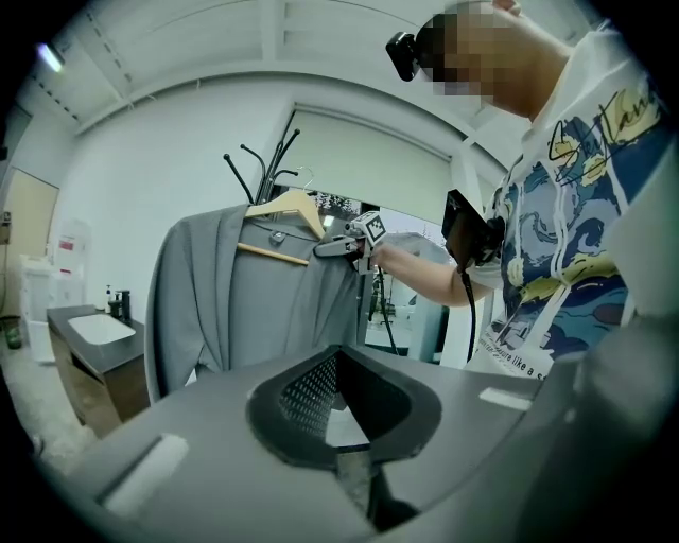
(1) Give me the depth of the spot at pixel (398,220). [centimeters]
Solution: 113.2 centimetres.
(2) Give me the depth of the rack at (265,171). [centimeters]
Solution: 54.4 centimetres.
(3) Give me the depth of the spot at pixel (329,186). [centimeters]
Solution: 98.6 centimetres.
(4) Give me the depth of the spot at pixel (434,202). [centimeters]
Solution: 114.8 centimetres.
